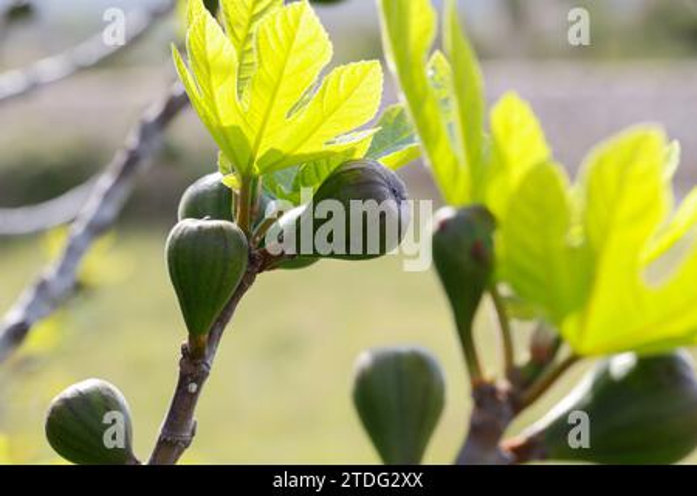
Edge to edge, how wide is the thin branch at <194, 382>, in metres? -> 0.009 metres
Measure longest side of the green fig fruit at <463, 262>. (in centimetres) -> 5.4 centimetres
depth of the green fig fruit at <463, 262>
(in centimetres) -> 60.7 centimetres
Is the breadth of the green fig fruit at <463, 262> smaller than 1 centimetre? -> no
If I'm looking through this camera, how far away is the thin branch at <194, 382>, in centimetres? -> 61.5 centimetres
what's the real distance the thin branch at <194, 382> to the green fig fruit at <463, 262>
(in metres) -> 0.106 metres
